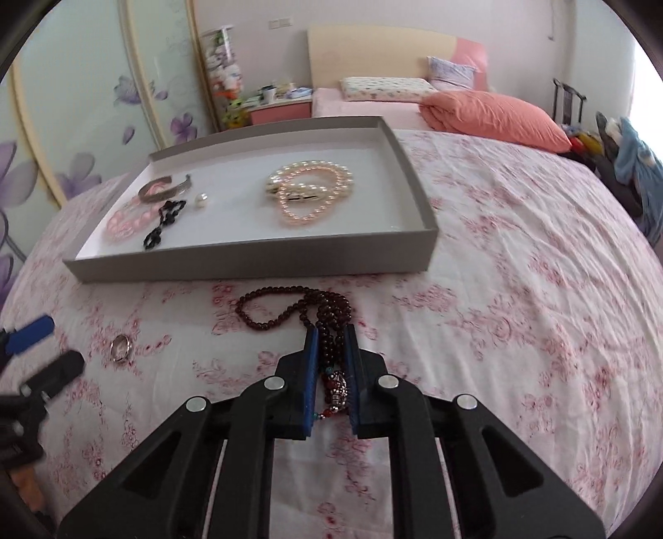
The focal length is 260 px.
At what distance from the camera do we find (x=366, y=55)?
1412 mm

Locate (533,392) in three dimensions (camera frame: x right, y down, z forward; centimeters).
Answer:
(11.0, 6.7, 9.3)

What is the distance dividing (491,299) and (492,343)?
1.19 inches

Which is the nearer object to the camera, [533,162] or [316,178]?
[316,178]

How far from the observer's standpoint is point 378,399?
6.9 centimetres

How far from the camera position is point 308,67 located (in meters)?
1.540

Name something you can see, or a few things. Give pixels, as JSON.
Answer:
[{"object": "dark red bead necklace", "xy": [289, 308]}]

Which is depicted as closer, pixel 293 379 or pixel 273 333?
pixel 293 379

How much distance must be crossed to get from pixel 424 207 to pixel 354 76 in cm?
200.0

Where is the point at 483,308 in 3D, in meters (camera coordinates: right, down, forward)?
(0.091, 0.023, 0.131)

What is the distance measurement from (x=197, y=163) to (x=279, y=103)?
1.598m

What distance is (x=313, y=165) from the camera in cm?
22.7

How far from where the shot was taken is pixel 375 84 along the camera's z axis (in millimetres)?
1371

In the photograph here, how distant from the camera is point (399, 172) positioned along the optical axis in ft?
0.651

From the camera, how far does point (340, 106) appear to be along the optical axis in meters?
1.299

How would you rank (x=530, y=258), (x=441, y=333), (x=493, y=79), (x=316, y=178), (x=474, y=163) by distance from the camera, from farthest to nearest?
(x=493, y=79)
(x=474, y=163)
(x=316, y=178)
(x=530, y=258)
(x=441, y=333)

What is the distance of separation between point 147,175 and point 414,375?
0.384 m

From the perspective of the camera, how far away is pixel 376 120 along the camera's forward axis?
0.839ft
